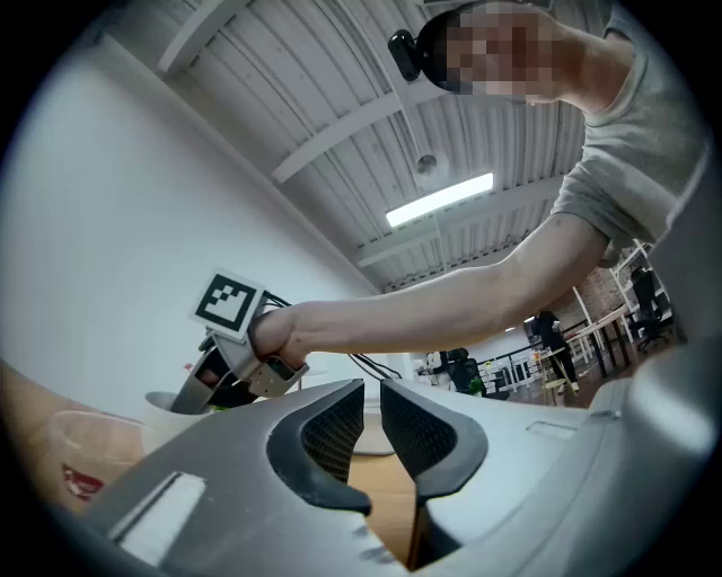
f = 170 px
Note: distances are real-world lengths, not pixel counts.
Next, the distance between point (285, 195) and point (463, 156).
I'd say 78.4 in.
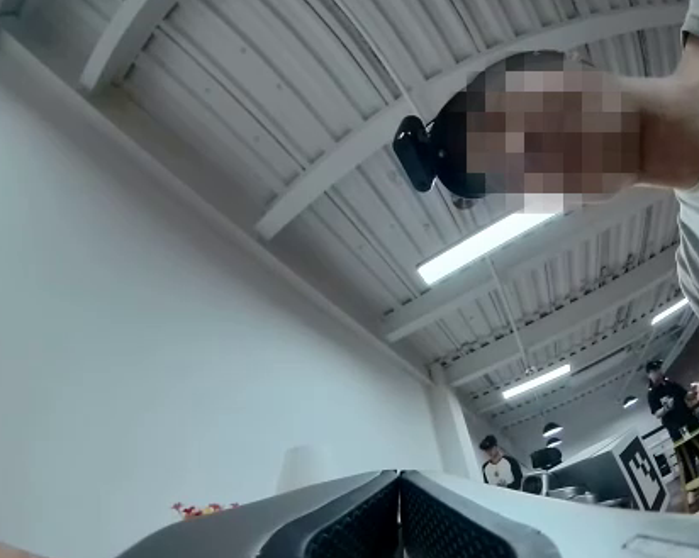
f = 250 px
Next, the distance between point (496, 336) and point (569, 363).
I'd say 58.2 in.
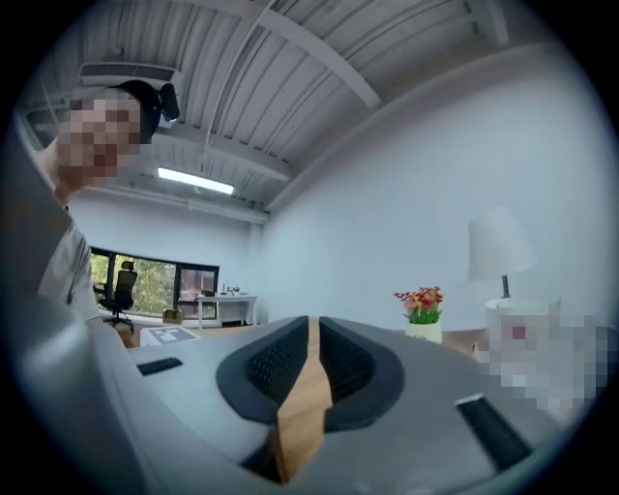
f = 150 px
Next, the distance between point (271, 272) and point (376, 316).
I'd say 76.1 in.
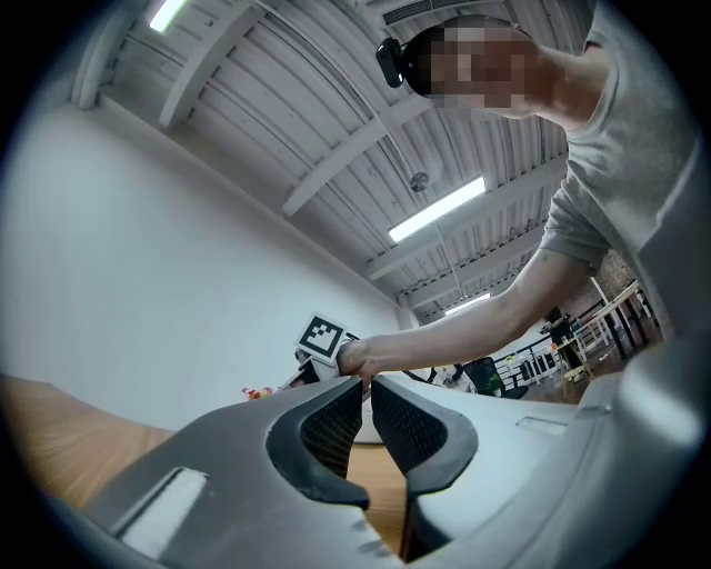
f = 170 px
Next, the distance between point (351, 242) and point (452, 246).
I'd say 68.7 in.
